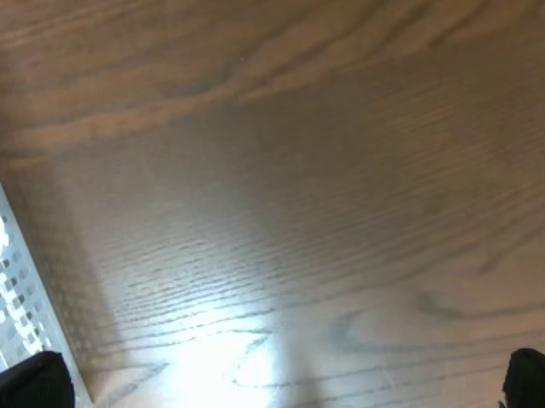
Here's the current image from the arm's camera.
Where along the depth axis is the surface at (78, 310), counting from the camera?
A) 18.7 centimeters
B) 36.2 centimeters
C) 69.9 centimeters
B
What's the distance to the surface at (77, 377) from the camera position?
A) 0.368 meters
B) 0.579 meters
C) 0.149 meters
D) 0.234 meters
A
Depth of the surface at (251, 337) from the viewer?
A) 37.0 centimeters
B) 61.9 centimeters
A
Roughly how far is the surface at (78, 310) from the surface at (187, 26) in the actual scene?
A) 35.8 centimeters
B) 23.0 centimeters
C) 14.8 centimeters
B
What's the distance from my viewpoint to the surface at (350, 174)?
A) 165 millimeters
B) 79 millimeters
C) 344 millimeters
C
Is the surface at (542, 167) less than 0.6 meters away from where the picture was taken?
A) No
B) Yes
B
